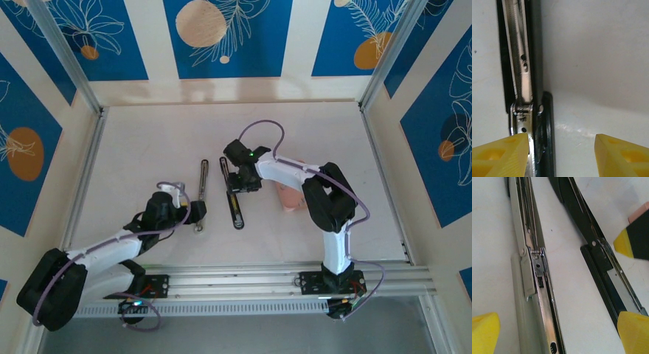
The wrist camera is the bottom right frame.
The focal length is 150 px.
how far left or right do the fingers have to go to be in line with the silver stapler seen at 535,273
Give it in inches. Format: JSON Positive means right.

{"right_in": -0.8}

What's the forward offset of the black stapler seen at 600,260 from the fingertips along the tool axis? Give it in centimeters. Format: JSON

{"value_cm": 11.2}

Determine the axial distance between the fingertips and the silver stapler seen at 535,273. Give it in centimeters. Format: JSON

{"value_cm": 4.4}

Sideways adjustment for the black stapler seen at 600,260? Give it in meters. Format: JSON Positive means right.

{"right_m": 0.058}

